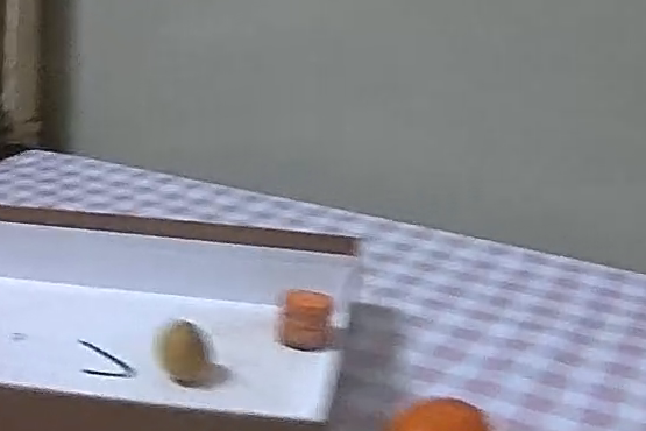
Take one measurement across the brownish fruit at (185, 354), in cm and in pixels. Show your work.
Real span ≈ 3.3 cm
Opposite edges: (166, 326), (207, 385)
Span in pixels = sqrt((207 - 166)^2 + (385 - 326)^2) = 72 px
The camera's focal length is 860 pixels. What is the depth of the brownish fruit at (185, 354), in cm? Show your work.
Depth = focal length * real span / span in pixels = 860 * 3.3 / 72 = 39.4 cm
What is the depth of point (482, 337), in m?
0.481
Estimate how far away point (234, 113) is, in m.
0.745
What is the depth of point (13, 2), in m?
0.744
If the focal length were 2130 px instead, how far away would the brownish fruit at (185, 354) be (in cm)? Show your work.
Depth = focal length * real span / span in pixels = 2130 * 3.3 / 72 = 97.6 cm
